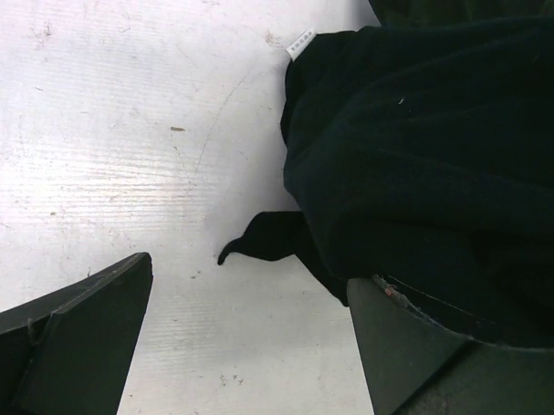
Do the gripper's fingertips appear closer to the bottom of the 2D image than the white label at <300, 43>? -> Yes.
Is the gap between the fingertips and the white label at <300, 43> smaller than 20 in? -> Yes.
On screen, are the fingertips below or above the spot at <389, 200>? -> Below.
